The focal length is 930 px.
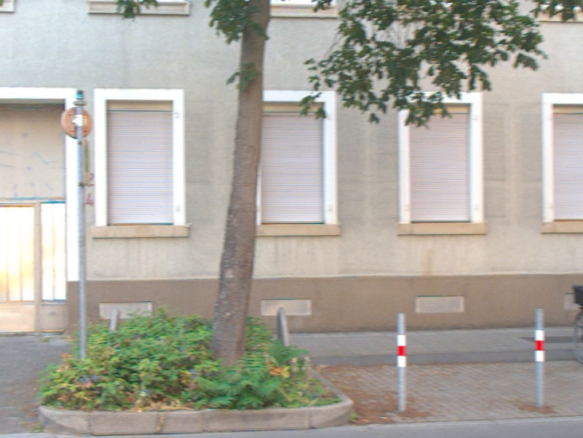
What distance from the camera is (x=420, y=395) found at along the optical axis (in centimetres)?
1015

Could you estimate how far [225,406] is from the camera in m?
8.55

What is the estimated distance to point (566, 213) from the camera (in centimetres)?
1619

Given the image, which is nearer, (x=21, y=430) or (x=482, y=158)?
(x=21, y=430)

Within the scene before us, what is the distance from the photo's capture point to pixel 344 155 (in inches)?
608

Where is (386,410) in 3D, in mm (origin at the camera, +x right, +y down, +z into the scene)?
(951, 1823, 9251)

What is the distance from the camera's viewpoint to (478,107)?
15.8 meters

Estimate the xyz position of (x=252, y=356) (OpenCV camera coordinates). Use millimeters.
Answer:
(-381, 1277, 8983)

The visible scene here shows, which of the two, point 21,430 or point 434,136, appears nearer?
point 21,430

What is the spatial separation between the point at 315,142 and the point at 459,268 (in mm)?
3170

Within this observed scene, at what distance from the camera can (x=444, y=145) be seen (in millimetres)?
15883

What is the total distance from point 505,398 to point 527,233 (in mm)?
6492

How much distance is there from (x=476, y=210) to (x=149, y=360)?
8.53 meters

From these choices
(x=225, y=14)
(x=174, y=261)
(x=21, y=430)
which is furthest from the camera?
(x=174, y=261)

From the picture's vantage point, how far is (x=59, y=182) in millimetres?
15376

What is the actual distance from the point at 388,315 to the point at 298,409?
7.04 meters

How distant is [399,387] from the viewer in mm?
10640

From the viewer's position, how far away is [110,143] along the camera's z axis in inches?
593

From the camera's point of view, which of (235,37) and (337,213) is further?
(337,213)

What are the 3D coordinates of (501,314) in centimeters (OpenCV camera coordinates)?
(354, 154, 1571)

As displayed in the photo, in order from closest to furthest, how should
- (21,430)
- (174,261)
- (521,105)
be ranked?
(21,430), (174,261), (521,105)

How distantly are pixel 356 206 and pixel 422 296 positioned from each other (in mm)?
1834

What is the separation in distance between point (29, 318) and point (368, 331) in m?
5.61
